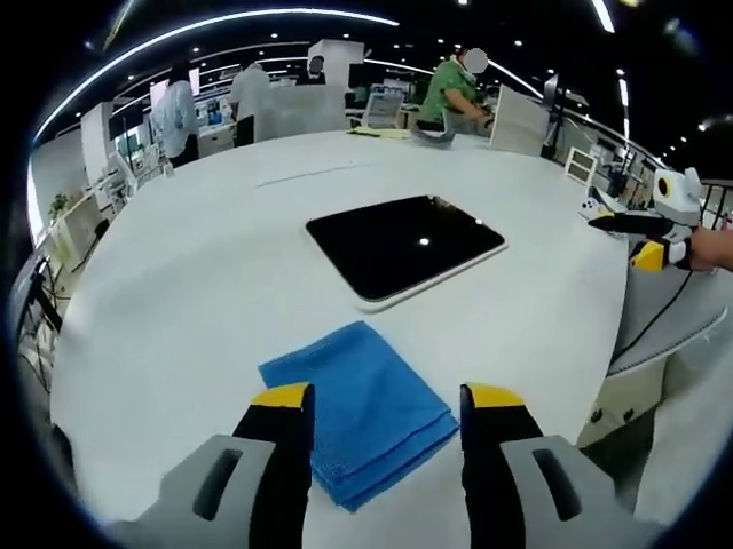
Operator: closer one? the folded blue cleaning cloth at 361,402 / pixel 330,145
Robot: Looks like the folded blue cleaning cloth at 361,402.
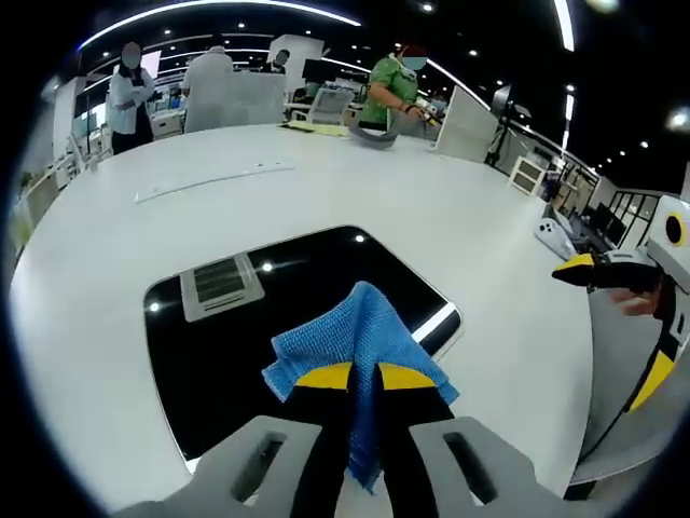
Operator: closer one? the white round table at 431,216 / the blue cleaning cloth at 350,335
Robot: Looks like the blue cleaning cloth.
